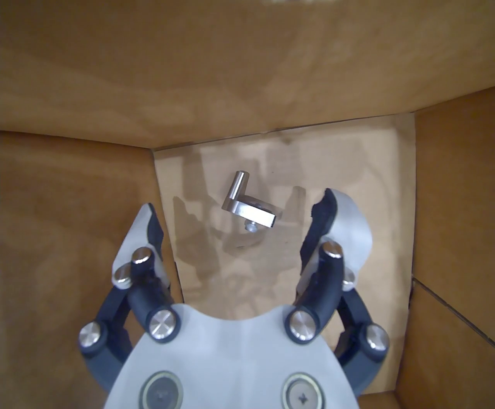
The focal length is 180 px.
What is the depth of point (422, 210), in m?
0.14
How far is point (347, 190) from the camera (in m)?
0.15
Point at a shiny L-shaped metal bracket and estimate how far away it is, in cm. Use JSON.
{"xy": [249, 208], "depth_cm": 13.7}
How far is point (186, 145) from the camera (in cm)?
15.6
